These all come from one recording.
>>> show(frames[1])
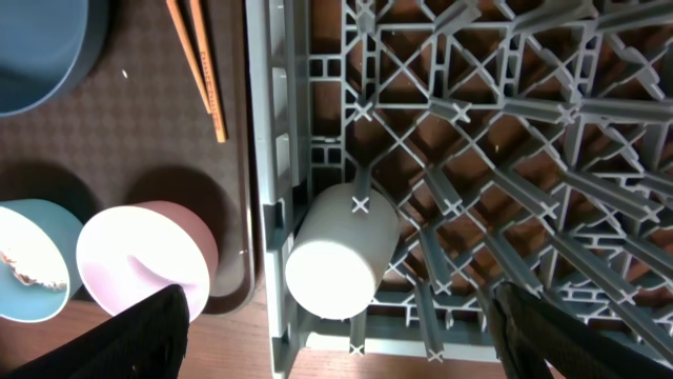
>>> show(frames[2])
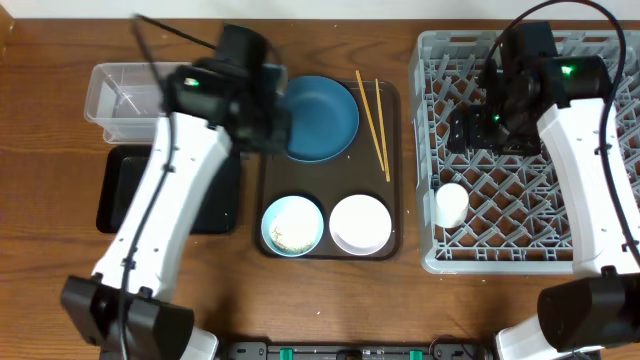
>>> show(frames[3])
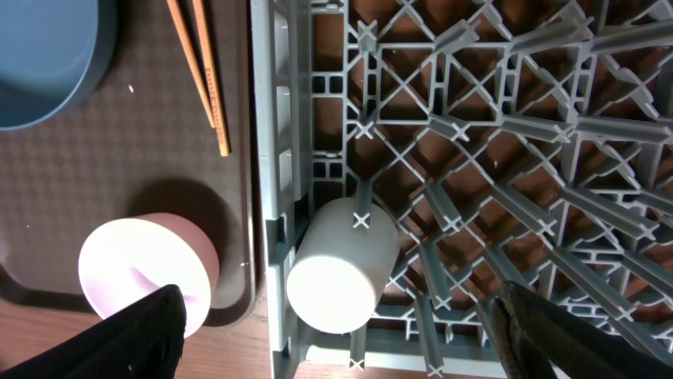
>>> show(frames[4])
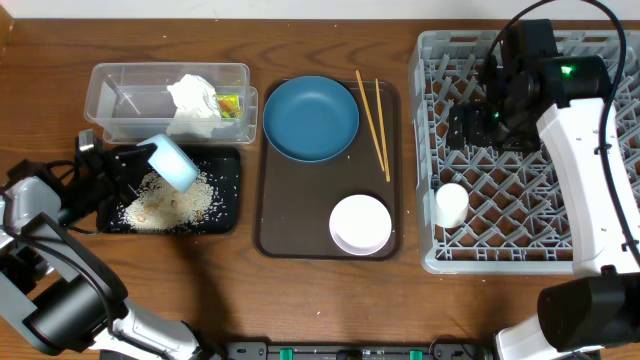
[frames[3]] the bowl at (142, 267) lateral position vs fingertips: left 187mm
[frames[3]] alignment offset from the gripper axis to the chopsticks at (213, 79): left 98mm and up 37mm
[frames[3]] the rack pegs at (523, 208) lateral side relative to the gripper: right
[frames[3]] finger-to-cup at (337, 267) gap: 115mm
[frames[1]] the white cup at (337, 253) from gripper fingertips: 112mm
